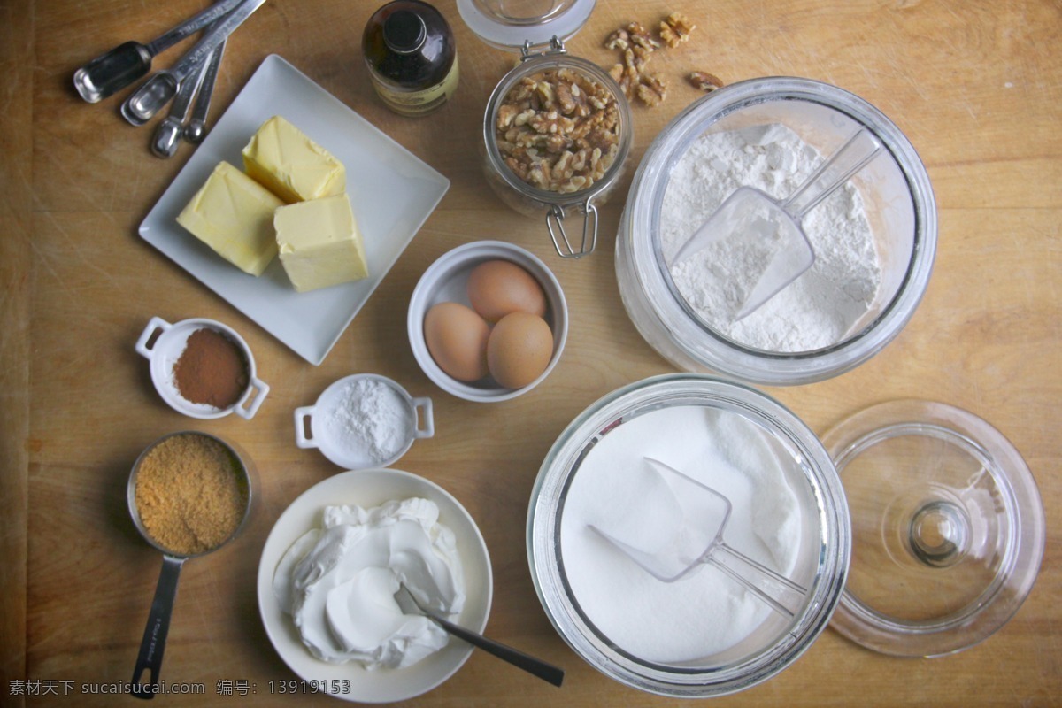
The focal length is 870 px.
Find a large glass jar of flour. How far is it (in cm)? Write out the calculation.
Pixel: (839, 232)
Endpoints: (619, 282), (931, 190)
Size in pixels = √((931 − 619)² + (282 − 190)²) = 325 px
Physical size ≈ 21.6 cm
Depth = focal length × physical size ÷ size in pixels = 870 × 21.6 ÷ 325 = 57.8 cm
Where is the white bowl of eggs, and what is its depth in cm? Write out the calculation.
Pixel: (488, 322)
Endpoints: (442, 389), (532, 254)
Size in pixels = √((532 − 442)² + (389 − 254)²) = 162 px
Physical size ≈ 11.2 cm
Depth = focal length × physical size ÷ size in pixels = 870 × 11.2 ÷ 162 = 60.1 cm
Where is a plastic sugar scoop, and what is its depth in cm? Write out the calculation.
Pixel: (694, 538)
Endpoints: (638, 502), (800, 604)
Size in pixels = √((800 − 638)² + (604 − 502)²) = 191 px
Physical size ≈ 12.7 cm
Depth = focal length × physical size ÷ size in pixels = 870 × 12.7 ÷ 191 = 57.8 cm
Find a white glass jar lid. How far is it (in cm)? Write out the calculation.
Pixel: (933, 527)
Endpoints: (922, 403), (943, 653)
Size in pixels = √((943 − 922)² + (653 − 403)²) = 251 px
Physical size ≈ 18.6 cm
Depth = focal length × physical size ÷ size in pixels = 870 × 18.6 ÷ 251 = 64.5 cm
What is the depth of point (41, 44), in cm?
62.7
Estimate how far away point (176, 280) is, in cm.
62.6
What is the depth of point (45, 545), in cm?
61.9
